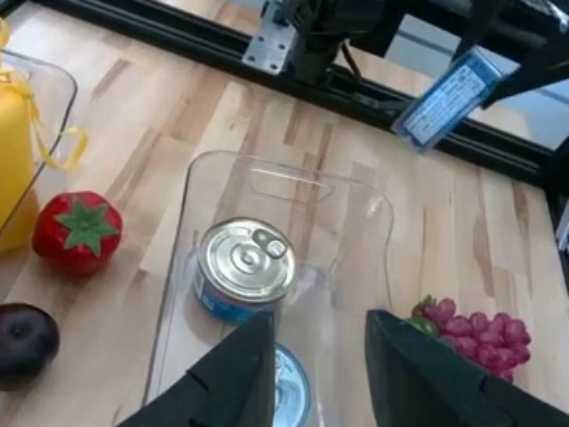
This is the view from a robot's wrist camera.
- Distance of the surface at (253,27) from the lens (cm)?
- 74.3 centimeters
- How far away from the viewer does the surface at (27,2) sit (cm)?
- 63.4 centimeters
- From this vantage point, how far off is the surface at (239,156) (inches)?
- 22.1 inches
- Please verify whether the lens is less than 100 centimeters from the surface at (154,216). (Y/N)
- Y
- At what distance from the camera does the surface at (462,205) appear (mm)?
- 621 millimeters
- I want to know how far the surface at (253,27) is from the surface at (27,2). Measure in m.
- 0.298 meters
